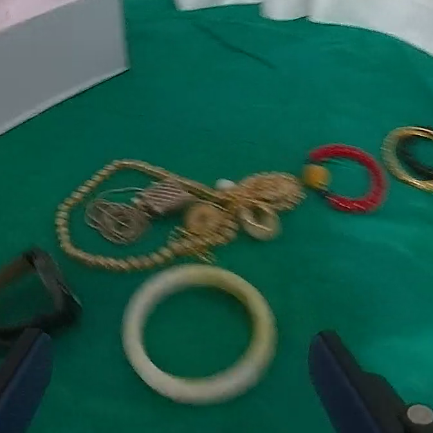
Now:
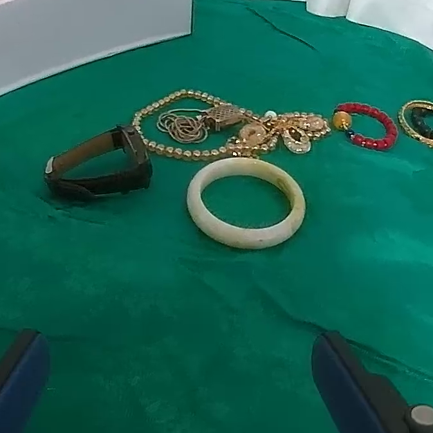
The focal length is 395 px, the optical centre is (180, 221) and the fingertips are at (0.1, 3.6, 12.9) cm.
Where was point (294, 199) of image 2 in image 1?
[259, 323]
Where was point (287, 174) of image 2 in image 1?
[248, 284]
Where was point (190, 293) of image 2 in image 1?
out of view
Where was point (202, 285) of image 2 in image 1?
out of view
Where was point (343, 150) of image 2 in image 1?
[320, 223]
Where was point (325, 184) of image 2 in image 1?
[299, 284]
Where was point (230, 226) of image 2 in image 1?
[180, 381]
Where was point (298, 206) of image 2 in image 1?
[264, 336]
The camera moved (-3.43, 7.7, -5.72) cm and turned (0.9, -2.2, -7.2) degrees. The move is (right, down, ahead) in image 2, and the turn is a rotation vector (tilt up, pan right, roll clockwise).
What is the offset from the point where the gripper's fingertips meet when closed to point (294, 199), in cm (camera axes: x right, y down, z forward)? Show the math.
Match in image 1: (259, 323)
Lens distortion: small
With the camera's turn undone = (259, 323) rotated by (-0.9, 2.2, 7.2) degrees = (261, 341)
Disparity in y = 341 − 199 = 142 px
Pixels from centre = 341 − 221 = 120 px
Depth = (focal length × move down − pixels from centre × move ahead) ÷ disparity = (395 × 7.7 − 120 × (-5.72)) ÷ 142 = (3041.5 − (-686.4)) ÷ 142 = 3727.9 ÷ 142 = 26.3 cm
Right of the camera ≈ 7.8 cm
Down from the camera ≈ -1.5 cm
Offset = (right, down, depth) − fingertips = (7.8, -1.5, 26.3) − (0.1, 3.6, 12.9) = (7.7, -5.1, 13.4) cm
Between the fingers? no
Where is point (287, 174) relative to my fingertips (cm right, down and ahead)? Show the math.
Match in image 1: (248, 284)
Lens distortion: small
With the camera's turn undone = (248, 284) rotated by (-0.9, 2.2, 7.2) degrees = (255, 300)
Disparity in y = 300 − 174 = 126 px
Pixels from centre = 300 − 221 = 79 px
Depth = (focal length × move down − pixels from centre × move ahead) ÷ disparity = (395 × 7.7 − 79 × (-5.72)) ÷ 126 = (3041.5 − (-451.88)) ÷ 126 = 3493.38 ÷ 126 = 27.7 cm
Right of the camera ≈ 7.7 cm
Down from the camera ≈ -3.4 cm
Offset = (right, down, depth) − fingertips = (7.7, -3.4, 27.7) − (0.1, 3.6, 12.9) = (7.6, -7.0, 14.8) cm
Between the fingers? no
